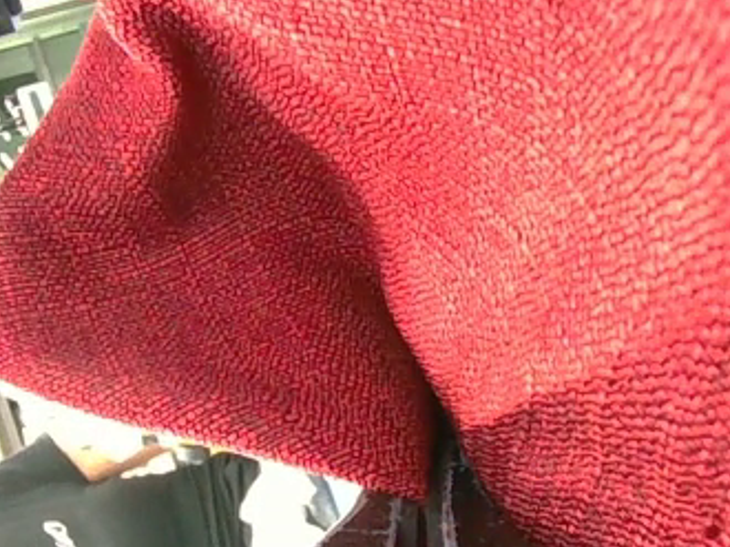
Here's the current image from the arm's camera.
(1) Give me the depth of the surface at <642, 200>. (Unit: mm)
Solution: I'd say 78 mm.
(2) Depth of the surface at <186, 266> from the viewer, in mm?
Solution: Estimated at 127 mm.
(3) i need the depth for the surface at <565, 461>
(Unit: mm)
Solution: About 99 mm.
(4) Estimate how far from the lens the surface at <226, 207> is. (Unit: mm)
Solution: Around 124 mm.
(5) Tell me the distance from the viewpoint to the surface at <149, 151>. (Unit: mm)
Solution: The surface at <149, 151> sits about 119 mm away.
